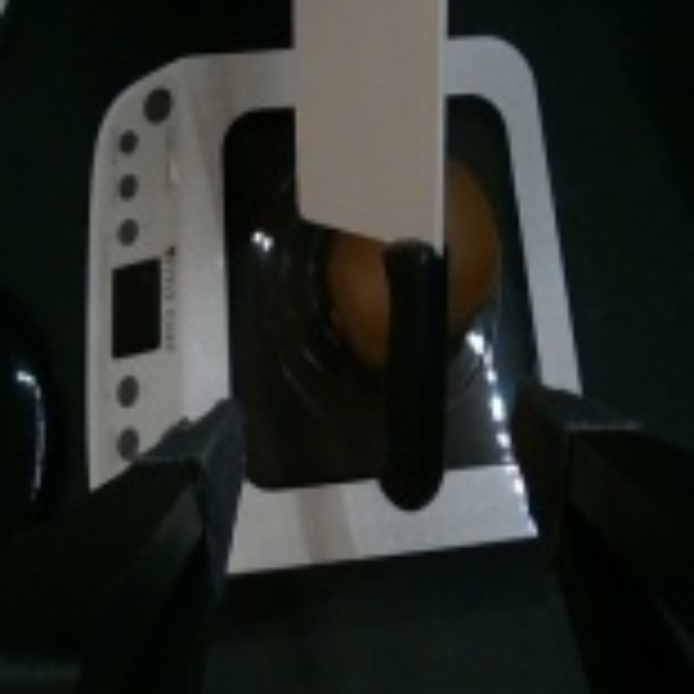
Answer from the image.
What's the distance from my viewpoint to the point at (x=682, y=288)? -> Around 31.2 cm
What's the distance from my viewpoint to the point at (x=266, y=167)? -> Around 28.2 cm
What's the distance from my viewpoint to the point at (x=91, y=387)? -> Around 26.7 cm
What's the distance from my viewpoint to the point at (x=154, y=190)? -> Around 28.0 cm
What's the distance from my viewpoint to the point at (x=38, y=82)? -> Around 32.0 cm
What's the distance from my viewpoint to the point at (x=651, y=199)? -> Around 32.2 cm
